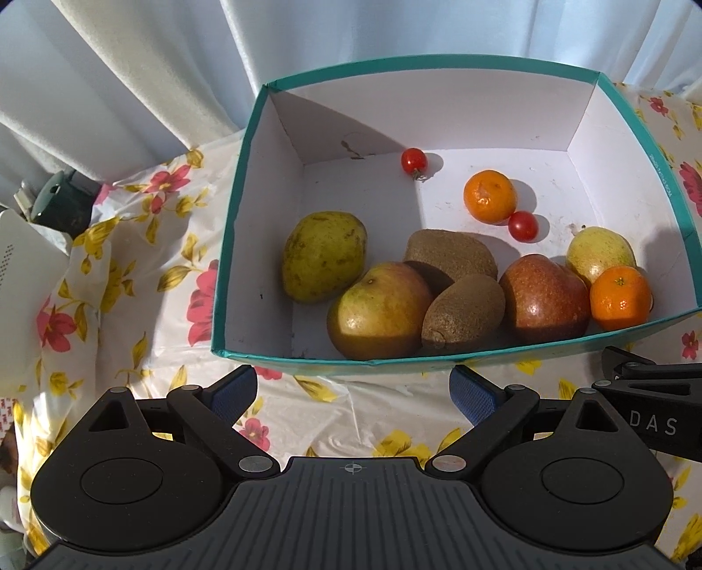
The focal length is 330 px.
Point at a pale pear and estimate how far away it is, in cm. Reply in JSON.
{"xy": [599, 254], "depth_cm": 18.1}
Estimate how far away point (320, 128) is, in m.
0.268
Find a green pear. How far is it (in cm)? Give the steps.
Pixel: (324, 257)
Opposite edges: (320, 301), (327, 210)
Apparent size = sqrt((327 - 320)^2 + (301 - 210)^2) = 91 px
Actual size ≈ 6.3 cm
Depth = focal length * actual size / apparent size = 330 * 6.3 / 91 = 22.8 cm
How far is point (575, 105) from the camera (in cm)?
20.8
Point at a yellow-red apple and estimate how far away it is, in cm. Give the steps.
Pixel: (380, 315)
Opposite edges: (344, 355), (425, 280)
Apparent size = sqrt((425 - 344)^2 + (355 - 280)^2) = 110 px
Actual size ≈ 6.7 cm
Depth = focal length * actual size / apparent size = 330 * 6.7 / 110 = 20.1 cm
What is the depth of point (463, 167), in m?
0.281
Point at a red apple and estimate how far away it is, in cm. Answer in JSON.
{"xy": [543, 298], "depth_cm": 17.2}
